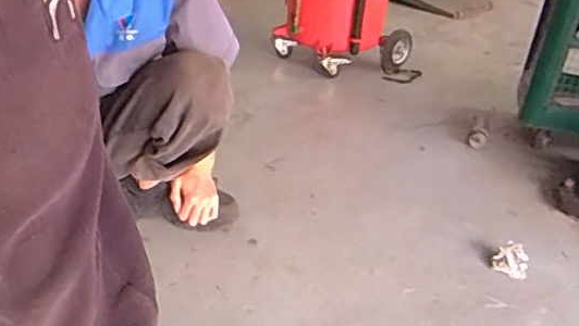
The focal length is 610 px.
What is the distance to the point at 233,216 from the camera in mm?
1310

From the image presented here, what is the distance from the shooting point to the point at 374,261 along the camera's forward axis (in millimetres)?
1279

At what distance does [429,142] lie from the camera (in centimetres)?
181.7

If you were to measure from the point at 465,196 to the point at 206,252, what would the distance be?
0.71m

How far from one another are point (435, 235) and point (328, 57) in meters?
0.99

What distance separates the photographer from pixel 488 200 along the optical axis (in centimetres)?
156.7

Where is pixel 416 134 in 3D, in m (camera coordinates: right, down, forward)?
(0.383, -0.084, 1.872)

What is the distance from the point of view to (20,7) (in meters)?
0.38

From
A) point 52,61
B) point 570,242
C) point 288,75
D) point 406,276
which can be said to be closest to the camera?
point 52,61

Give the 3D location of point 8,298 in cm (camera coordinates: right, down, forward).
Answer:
(-18.5, 8.9, 38.8)

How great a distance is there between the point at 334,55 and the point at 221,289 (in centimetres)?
126.8

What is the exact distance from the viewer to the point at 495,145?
74.67 inches

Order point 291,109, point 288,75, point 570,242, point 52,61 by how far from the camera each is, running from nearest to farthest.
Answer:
1. point 52,61
2. point 570,242
3. point 291,109
4. point 288,75

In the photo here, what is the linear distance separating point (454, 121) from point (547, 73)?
1.081 feet

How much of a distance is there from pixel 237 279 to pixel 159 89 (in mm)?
425

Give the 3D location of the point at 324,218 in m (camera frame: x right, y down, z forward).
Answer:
(0.081, 0.131, 1.405)

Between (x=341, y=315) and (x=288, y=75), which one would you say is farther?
(x=288, y=75)

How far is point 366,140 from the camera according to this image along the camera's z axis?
1.86 meters

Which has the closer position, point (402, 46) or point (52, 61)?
point (52, 61)

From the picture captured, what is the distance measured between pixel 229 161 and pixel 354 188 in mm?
335

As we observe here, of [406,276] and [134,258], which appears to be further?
[406,276]

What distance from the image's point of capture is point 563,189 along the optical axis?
158.8cm

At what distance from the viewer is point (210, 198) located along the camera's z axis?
4.207 ft
